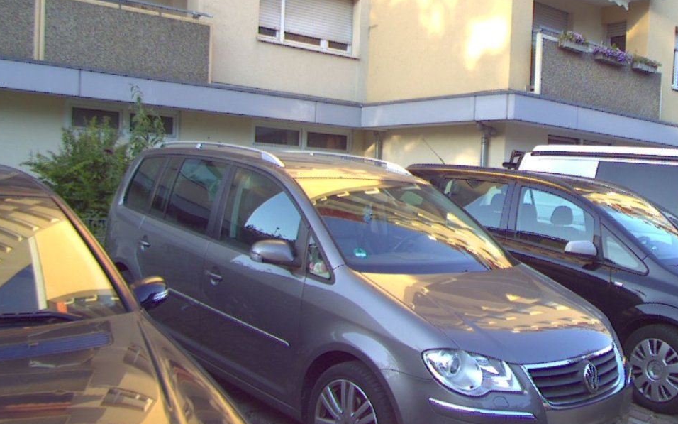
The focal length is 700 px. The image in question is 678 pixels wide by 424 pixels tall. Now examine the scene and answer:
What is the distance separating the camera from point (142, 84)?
11953 millimetres

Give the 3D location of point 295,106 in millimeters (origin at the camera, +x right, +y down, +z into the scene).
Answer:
(-818, -1951, 13602)

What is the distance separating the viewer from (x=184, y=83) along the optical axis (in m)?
12.3

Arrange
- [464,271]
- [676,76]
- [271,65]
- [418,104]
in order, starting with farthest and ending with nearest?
1. [676,76]
2. [271,65]
3. [418,104]
4. [464,271]

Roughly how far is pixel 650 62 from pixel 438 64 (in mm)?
4587

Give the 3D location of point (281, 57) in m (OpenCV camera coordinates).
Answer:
(-1.14, -2.96, 14.15)

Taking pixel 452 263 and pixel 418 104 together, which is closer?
pixel 452 263

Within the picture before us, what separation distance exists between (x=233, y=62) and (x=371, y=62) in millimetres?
3220

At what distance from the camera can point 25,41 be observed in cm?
1126

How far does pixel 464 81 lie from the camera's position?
43.1 ft

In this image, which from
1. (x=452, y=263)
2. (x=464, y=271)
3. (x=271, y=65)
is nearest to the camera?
(x=464, y=271)

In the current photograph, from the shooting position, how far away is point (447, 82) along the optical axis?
1349 cm

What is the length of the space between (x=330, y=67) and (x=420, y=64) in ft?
6.50

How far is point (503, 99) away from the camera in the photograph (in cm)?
1157

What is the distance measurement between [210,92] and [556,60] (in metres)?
6.24

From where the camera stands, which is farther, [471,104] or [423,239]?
[471,104]

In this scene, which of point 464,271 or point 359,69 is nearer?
point 464,271

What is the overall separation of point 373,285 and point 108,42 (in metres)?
9.79

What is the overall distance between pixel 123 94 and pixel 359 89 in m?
5.35

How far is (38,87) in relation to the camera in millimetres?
11054

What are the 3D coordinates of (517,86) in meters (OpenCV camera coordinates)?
(2.92, -1.97, 11.33)

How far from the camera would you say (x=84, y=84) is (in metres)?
11.4

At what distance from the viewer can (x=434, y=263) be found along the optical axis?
393 cm
